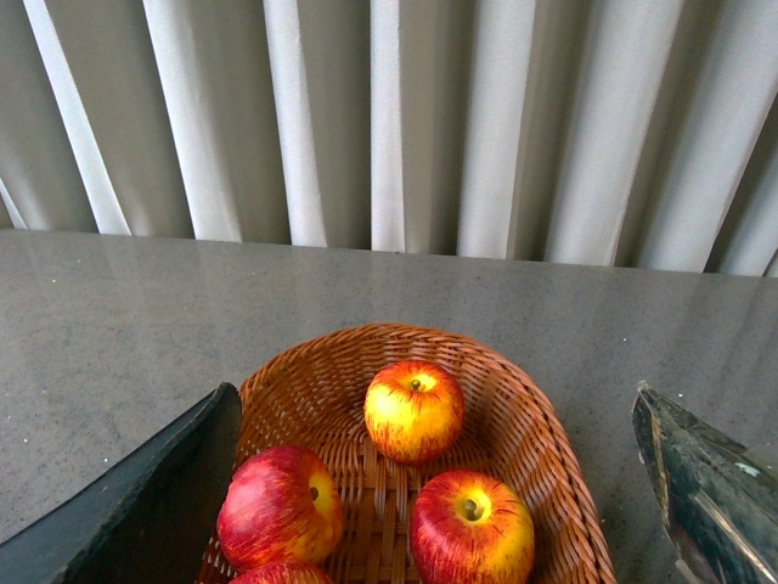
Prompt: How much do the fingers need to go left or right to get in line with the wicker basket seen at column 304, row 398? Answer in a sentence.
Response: Measured sideways from the fingers, the position of the wicker basket seen at column 304, row 398 is 0.077 meters left.

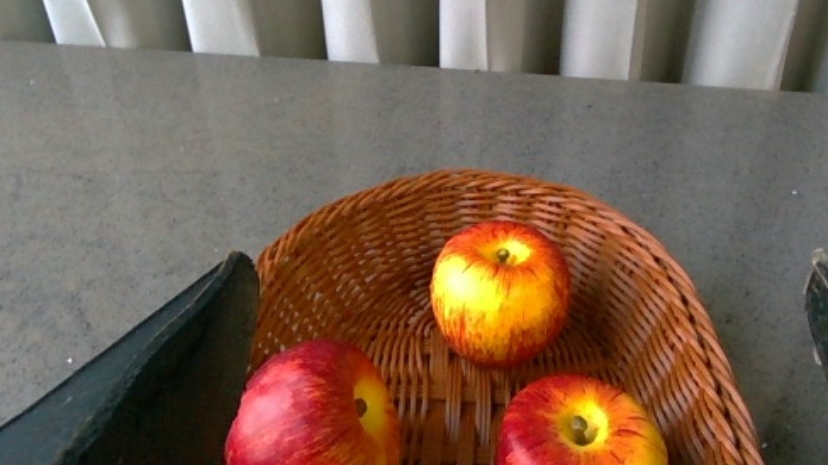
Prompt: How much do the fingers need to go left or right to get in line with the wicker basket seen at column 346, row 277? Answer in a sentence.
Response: Measured sideways from the fingers, the position of the wicker basket seen at column 346, row 277 is 0.077 meters left.

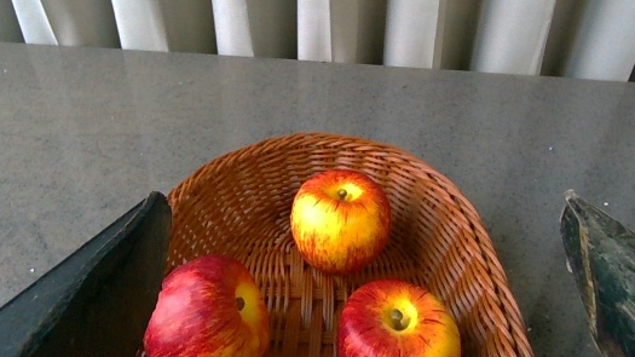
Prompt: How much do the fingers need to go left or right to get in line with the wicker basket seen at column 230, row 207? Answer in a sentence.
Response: Measured sideways from the fingers, the position of the wicker basket seen at column 230, row 207 is 0.080 meters left.

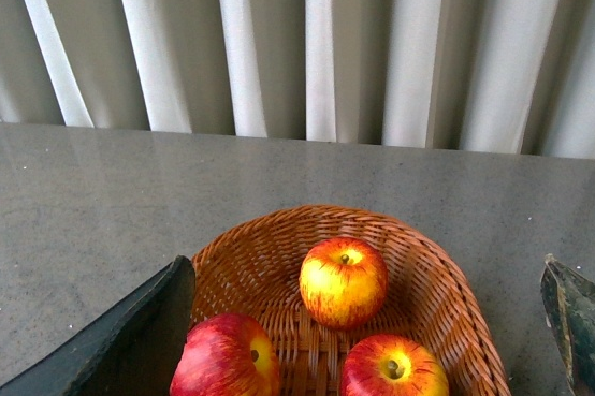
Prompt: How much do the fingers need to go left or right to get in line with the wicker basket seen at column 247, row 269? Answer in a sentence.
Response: Measured sideways from the fingers, the position of the wicker basket seen at column 247, row 269 is 0.080 meters left.

